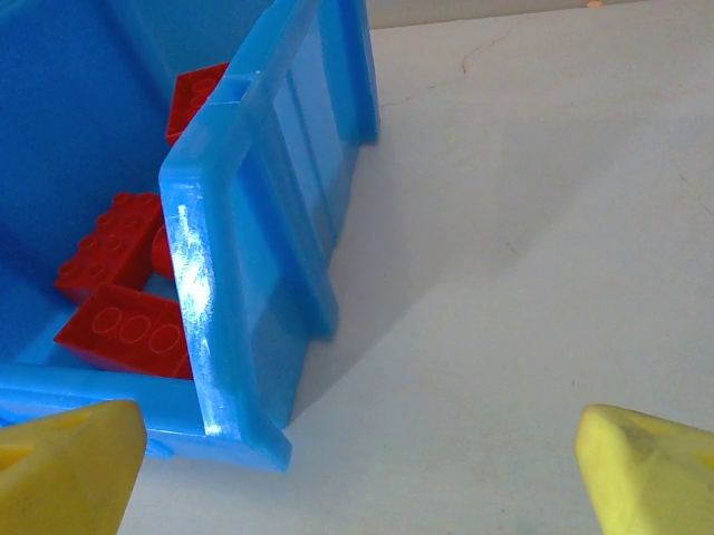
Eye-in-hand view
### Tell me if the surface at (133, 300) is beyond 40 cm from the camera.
no

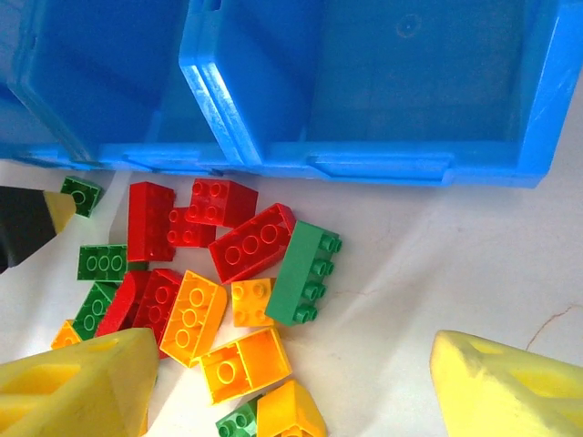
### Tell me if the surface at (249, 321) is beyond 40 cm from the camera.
no

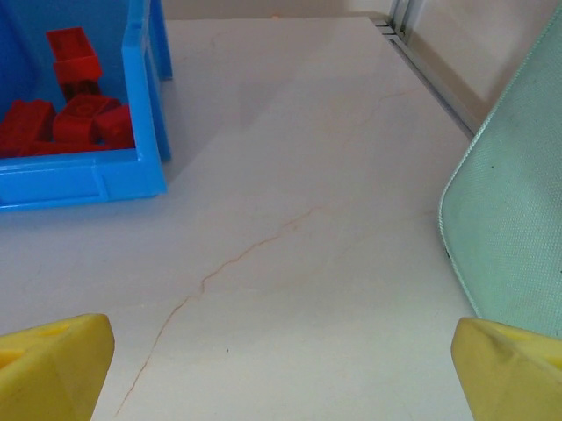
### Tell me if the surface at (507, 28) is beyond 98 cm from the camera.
no

